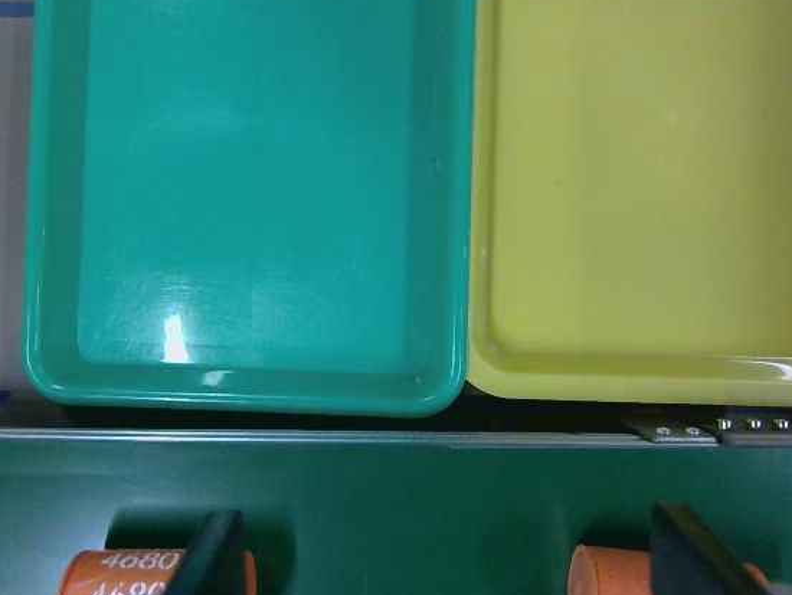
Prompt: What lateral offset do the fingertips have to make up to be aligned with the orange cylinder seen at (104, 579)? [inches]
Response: Left: 5.6 in

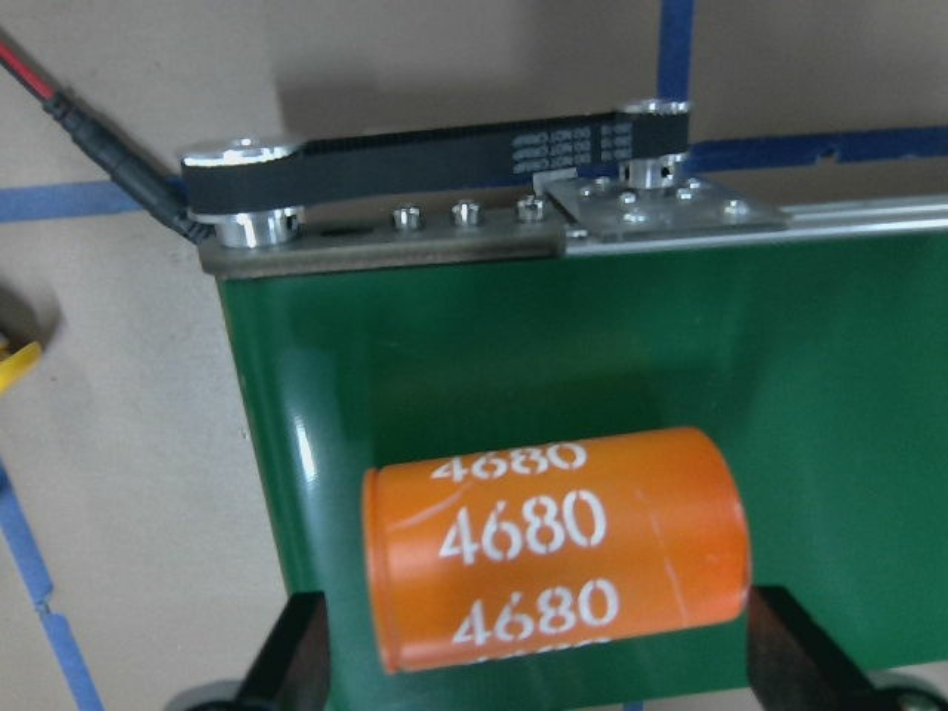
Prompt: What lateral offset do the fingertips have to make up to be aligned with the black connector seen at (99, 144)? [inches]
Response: Left: 4.8 in

